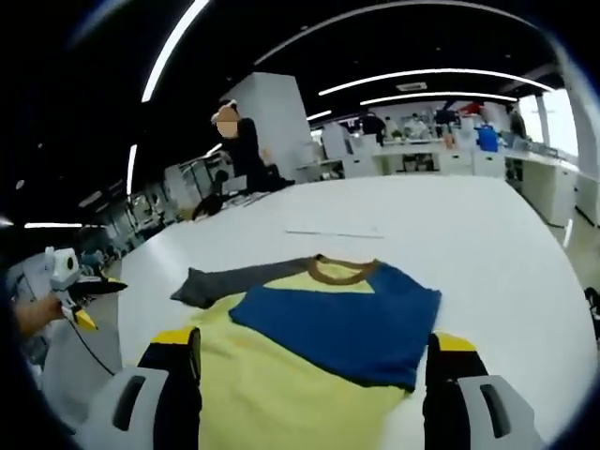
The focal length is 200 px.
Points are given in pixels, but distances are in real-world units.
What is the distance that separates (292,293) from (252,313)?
7.2 cm

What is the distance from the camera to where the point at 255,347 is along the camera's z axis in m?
0.231

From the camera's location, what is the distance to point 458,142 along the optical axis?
4.672ft

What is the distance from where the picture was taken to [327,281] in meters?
0.321

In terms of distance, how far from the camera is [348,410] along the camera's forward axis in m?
0.135

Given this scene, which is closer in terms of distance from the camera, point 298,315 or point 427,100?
point 298,315

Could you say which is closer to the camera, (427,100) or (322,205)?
(322,205)

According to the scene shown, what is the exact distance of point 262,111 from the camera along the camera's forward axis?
2419 mm

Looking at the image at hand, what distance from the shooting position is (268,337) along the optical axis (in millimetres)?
243

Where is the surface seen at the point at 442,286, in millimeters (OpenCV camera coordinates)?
(183, 62, 230)

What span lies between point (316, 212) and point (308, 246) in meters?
0.222

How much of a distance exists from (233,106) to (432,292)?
73.07 inches

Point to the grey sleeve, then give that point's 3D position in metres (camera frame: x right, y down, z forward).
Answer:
[234, 278], at (-0.164, 0.080, 0.405)

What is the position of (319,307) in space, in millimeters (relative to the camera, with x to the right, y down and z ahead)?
(12, 93, 269)

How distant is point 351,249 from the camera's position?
39.6cm

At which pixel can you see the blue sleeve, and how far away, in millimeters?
[342, 322], 235 millimeters

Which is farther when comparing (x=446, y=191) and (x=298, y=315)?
(x=446, y=191)

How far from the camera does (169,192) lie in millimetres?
4039

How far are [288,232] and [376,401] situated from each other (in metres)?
0.478
